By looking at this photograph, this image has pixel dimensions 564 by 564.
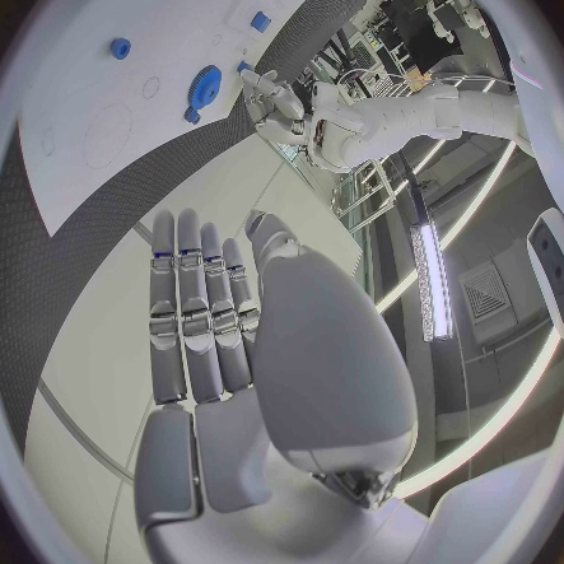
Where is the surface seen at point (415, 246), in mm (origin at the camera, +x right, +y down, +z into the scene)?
(531, -113, 560)

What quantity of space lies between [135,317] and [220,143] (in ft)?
3.34

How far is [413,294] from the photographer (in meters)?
2.22

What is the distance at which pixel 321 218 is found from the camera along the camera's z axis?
1.35m

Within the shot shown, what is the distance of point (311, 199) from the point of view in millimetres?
1314

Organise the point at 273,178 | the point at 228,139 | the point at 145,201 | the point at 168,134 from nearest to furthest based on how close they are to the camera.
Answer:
the point at 168,134
the point at 145,201
the point at 228,139
the point at 273,178

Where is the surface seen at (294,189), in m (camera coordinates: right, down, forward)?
(0.099, -0.583, 1.278)

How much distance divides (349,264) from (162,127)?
1.52 metres

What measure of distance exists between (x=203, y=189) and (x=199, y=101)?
3.548 feet

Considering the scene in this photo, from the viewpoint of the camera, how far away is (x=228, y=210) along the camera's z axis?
1167 mm

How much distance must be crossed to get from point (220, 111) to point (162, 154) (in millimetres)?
140

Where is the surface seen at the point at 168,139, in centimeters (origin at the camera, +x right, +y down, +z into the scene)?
(-17.1, -17.2, 19.3)

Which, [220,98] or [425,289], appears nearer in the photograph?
[220,98]

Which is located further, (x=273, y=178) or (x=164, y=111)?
(x=273, y=178)

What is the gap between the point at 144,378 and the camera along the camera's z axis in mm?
838

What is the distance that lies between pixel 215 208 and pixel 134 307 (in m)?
0.78

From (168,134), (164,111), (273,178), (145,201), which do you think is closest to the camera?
(164,111)

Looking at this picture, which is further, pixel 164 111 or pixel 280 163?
pixel 280 163

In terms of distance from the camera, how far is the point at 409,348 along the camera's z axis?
6.903ft

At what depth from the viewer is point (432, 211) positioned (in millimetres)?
2304

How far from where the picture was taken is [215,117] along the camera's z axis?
0.27 m

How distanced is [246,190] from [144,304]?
96.0cm

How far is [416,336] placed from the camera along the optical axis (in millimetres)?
2029
